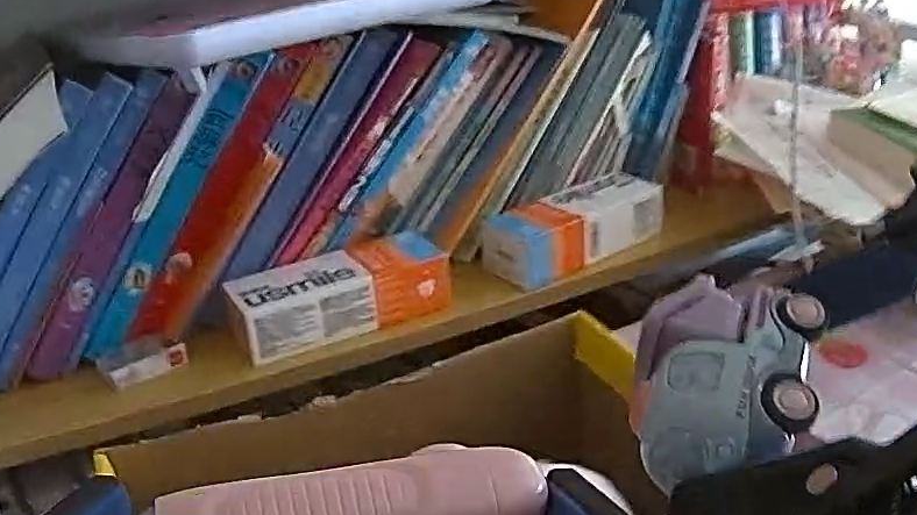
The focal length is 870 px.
Input: Swinging the camera right or left would put the box at pixel (299, 307) closer to the centre of view. Which is it?
Output: left
Input: Which vertical rule-of-thirds line is the box at pixel (299, 307) nearer to: right or left?
Output: left
